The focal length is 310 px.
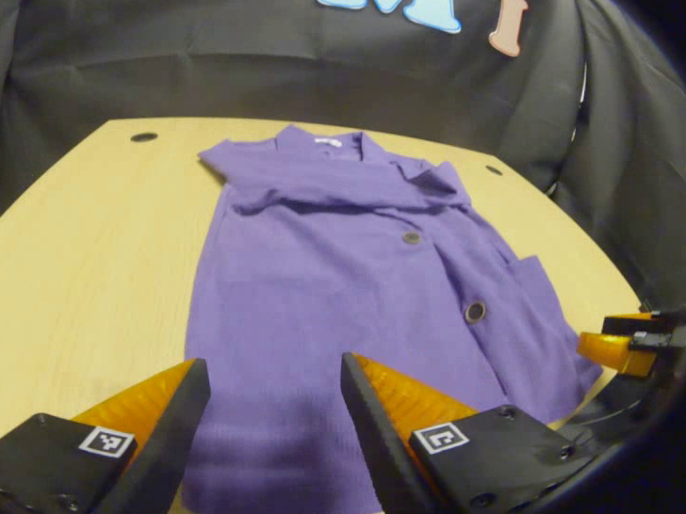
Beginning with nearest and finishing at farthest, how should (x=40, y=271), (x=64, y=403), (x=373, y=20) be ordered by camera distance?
(x=64, y=403)
(x=40, y=271)
(x=373, y=20)

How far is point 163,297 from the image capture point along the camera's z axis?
22.9 centimetres

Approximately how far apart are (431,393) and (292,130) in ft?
1.998

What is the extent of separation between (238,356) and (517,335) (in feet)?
0.860

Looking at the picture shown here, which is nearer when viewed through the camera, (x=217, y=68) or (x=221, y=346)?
(x=221, y=346)

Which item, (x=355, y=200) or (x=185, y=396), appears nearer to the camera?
(x=185, y=396)

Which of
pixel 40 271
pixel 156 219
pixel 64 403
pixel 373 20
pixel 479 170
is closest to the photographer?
pixel 64 403

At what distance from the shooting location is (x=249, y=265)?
282 mm

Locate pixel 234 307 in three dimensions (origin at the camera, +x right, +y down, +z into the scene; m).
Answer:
(-0.091, 0.051, 0.242)

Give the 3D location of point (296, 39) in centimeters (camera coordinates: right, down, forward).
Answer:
(-7.6, -59.6, 54.3)

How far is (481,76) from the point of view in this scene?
27.48 inches

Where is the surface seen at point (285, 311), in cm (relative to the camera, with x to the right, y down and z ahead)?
(-4.9, 5.4, 25.4)

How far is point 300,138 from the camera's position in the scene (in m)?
0.566

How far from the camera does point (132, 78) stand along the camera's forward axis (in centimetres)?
50.6

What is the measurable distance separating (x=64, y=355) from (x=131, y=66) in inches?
31.51

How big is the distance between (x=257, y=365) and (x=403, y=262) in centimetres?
20.0

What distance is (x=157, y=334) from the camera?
0.201 metres

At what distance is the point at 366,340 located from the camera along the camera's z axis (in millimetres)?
251

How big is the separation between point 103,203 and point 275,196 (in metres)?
0.235

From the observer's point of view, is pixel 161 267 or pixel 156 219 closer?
pixel 161 267

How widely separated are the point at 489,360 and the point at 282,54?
2.591 ft

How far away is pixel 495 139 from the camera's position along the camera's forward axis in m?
0.888

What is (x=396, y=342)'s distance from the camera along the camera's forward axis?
10.13 inches
